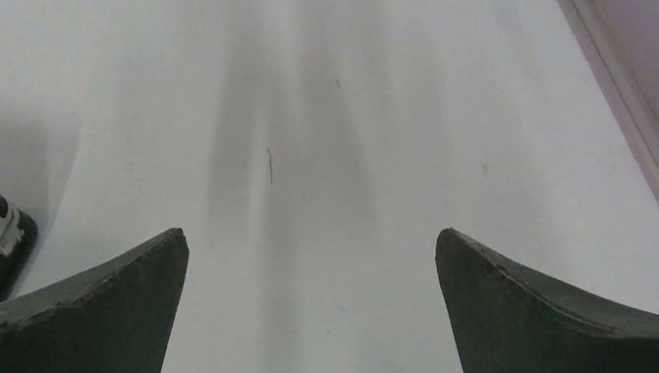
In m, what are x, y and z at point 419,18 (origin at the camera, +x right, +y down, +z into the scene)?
(0.074, -0.138, 0.351)

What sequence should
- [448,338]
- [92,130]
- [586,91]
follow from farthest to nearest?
[586,91]
[92,130]
[448,338]

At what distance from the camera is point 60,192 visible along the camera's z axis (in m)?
0.255

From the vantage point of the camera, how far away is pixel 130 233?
0.809 feet

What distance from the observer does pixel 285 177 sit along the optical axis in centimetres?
27.2

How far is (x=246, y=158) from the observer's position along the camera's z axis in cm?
27.7

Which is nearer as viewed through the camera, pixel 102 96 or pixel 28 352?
pixel 28 352

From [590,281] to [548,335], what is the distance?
21.0cm

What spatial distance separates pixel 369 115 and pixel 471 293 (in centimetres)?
20.0

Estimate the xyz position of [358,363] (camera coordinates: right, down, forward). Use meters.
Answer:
(0.015, 0.094, 0.223)

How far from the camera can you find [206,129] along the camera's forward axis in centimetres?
28.5

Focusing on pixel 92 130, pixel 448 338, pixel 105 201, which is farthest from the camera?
pixel 92 130

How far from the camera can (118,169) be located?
26.6cm

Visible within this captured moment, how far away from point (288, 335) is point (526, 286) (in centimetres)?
16.0

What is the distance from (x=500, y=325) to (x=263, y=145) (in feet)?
0.687

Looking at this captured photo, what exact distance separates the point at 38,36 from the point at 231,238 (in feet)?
0.754

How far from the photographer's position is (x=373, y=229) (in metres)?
0.259

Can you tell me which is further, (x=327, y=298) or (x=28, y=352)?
(x=327, y=298)

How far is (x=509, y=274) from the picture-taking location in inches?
3.97

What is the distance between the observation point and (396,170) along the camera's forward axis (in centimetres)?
28.0

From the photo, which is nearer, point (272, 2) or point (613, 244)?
point (613, 244)

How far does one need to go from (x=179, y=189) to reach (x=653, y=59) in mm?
381

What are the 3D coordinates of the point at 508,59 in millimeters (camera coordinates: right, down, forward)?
(139, -99, 335)
